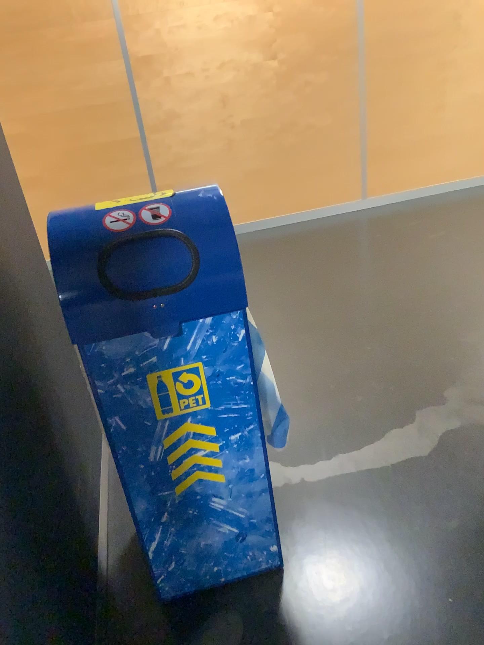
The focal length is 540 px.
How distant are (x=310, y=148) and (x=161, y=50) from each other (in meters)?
1.27

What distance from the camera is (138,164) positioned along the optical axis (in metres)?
3.84

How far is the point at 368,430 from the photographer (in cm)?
202

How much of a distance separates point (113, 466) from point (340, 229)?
116 inches

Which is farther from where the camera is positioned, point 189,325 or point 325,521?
point 325,521

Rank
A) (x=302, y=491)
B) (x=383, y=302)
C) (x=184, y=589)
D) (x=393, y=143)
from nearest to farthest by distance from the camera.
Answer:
(x=184, y=589) → (x=302, y=491) → (x=383, y=302) → (x=393, y=143)

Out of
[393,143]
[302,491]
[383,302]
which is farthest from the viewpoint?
[393,143]

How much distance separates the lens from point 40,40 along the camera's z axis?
134 inches

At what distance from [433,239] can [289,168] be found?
1218 millimetres

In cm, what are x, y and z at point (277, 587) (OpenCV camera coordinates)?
(10, 76, 150)

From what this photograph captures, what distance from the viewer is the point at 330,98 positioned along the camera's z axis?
12.9ft

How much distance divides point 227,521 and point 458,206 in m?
3.43

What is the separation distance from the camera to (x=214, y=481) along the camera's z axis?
4.49 feet

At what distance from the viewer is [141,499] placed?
1359mm

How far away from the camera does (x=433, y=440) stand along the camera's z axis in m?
1.91

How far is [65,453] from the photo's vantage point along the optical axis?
1.38 meters

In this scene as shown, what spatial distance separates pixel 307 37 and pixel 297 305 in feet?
6.59

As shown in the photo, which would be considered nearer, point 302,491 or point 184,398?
point 184,398

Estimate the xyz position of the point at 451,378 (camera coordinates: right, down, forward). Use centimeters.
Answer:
(88, 26, 223)

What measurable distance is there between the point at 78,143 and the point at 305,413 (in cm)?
262

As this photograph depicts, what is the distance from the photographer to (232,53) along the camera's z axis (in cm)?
366

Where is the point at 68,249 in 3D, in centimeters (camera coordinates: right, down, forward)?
(-35, -13, 107)

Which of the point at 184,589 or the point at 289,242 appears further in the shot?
the point at 289,242
